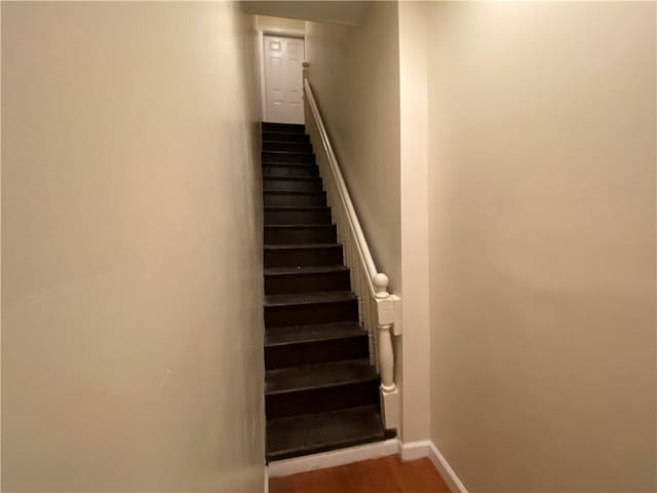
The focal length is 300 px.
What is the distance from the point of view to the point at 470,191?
3.92 ft

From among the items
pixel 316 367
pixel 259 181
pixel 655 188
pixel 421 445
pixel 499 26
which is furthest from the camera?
pixel 259 181

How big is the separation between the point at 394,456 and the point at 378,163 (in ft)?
5.31

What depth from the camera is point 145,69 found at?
31 cm

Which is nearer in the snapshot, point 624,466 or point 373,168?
point 624,466

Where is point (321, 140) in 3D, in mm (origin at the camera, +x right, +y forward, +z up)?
(-68, 3037, 1082)

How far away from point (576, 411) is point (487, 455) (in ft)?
1.77

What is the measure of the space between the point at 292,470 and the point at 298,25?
5.38m

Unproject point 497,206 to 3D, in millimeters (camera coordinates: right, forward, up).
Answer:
(601, 1062, 141)

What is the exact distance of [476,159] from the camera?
3.77 ft

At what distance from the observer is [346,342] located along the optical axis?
1.90 metres

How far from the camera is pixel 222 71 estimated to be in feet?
2.52

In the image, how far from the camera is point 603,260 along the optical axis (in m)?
0.72

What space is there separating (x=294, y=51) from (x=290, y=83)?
477 millimetres

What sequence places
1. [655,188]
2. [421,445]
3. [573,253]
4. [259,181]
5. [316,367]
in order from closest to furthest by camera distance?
1. [655,188]
2. [573,253]
3. [421,445]
4. [316,367]
5. [259,181]

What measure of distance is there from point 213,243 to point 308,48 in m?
4.19

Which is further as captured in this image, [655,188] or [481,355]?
[481,355]

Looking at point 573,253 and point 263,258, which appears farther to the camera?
point 263,258

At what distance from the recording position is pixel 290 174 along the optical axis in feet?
11.0

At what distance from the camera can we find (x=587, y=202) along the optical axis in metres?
0.75

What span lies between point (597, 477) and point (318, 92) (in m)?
3.63

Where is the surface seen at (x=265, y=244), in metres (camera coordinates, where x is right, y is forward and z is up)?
(-0.53, 2.52, 0.01)

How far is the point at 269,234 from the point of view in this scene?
259 cm
